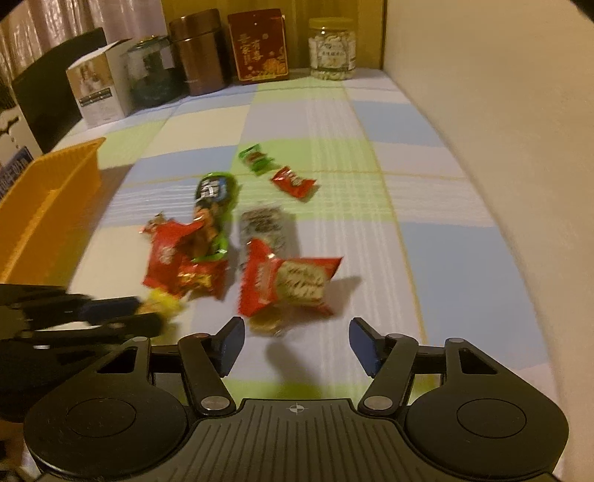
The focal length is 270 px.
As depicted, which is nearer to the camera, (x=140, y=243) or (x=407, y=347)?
(x=407, y=347)

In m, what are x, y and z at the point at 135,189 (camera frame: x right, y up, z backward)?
(-0.213, 0.088, -0.314)

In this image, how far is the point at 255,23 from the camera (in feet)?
1.286

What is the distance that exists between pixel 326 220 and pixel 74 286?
0.278 metres

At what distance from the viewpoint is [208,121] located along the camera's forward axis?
0.411 metres

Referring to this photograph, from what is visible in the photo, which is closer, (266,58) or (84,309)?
(84,309)

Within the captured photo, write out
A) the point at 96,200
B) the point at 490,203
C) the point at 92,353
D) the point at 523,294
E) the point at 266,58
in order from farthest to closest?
the point at 266,58, the point at 96,200, the point at 490,203, the point at 523,294, the point at 92,353

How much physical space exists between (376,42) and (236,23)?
1.070ft

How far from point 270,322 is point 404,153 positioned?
26.9 centimetres

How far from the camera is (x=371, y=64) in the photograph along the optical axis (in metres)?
0.541

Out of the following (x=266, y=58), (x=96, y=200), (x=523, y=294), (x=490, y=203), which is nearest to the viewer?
(x=523, y=294)

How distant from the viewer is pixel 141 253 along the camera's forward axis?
0.246 m

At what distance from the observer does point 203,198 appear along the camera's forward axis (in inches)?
9.88

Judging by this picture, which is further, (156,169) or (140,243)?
(156,169)

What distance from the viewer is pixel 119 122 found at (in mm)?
484

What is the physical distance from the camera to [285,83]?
49.3 cm

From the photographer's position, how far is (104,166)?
1.219 ft

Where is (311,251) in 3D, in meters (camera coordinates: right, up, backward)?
(0.012, 0.004, -0.234)

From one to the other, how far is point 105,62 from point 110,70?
2.7 cm

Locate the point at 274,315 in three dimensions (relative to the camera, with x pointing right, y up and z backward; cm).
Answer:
(-1.6, -4.1, -18.9)

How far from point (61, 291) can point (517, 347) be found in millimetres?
365

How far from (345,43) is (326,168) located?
1.158 feet

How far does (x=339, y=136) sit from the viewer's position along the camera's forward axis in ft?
1.138
